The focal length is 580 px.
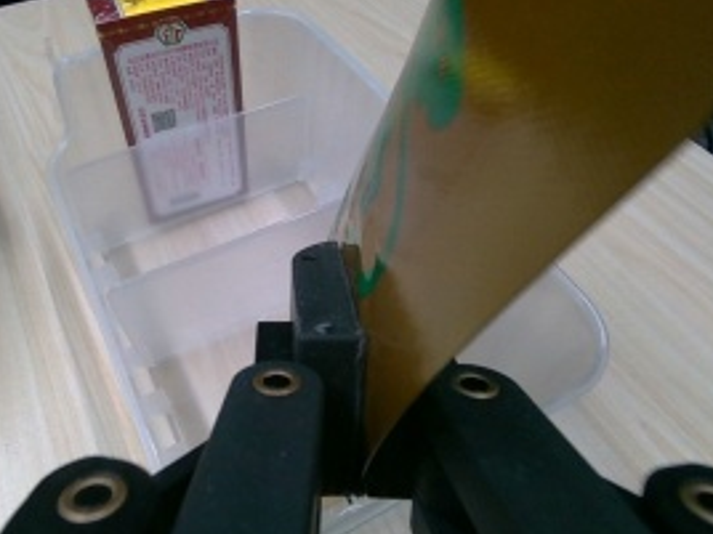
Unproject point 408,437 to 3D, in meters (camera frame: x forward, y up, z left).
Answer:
(0.077, -0.022, -0.006)

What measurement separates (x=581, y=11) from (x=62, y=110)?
0.899ft

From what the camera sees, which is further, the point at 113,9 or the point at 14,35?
the point at 14,35

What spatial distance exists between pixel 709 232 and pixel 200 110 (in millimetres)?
290

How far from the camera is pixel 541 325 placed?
8.42 inches

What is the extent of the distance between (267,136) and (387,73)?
157 mm

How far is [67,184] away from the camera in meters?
0.256

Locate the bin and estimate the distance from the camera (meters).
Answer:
(91, 99), 0.267 meters

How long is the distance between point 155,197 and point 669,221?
289mm

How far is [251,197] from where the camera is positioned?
33.0cm

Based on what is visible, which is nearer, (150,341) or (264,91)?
(150,341)

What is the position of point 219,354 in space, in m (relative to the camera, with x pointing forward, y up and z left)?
(0.270, -0.042, 0.065)

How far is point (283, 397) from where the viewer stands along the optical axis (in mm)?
68

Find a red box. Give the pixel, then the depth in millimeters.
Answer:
(174, 89), 251 millimeters

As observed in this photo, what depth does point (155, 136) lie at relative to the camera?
26.5 centimetres

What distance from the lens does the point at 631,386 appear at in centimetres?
28.7

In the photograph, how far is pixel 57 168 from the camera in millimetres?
265

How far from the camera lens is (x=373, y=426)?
0.251 ft

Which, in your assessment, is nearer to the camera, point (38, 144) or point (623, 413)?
point (623, 413)
